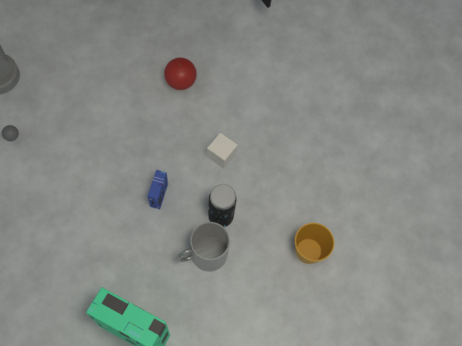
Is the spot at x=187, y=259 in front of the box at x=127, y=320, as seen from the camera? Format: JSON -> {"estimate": false}
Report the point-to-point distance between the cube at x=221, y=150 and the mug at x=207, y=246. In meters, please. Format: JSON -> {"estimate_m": 0.23}
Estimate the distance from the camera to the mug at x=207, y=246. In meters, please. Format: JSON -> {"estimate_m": 1.46}
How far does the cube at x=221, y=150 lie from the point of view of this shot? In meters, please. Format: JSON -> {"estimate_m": 1.50}
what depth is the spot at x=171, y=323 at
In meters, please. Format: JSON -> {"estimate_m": 1.39}
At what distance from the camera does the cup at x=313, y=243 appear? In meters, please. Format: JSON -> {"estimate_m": 1.47}
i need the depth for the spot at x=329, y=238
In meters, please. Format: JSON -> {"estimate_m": 1.42}
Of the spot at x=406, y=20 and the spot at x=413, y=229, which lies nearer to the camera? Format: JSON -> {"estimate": "spot at x=413, y=229"}
